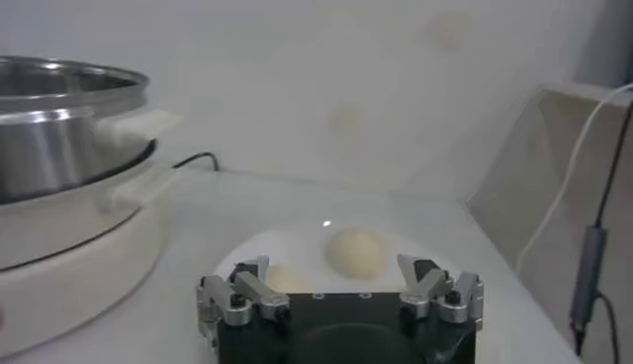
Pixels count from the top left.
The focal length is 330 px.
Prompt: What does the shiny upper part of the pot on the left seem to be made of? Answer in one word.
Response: Metal

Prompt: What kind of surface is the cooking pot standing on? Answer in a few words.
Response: A smooth white tabletop

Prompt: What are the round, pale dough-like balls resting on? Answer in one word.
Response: Plate

Prompt: I want to know how far the spot at <437, 329> is from the steamer at <58, 129>.
Response: Approx. 28.4 cm.

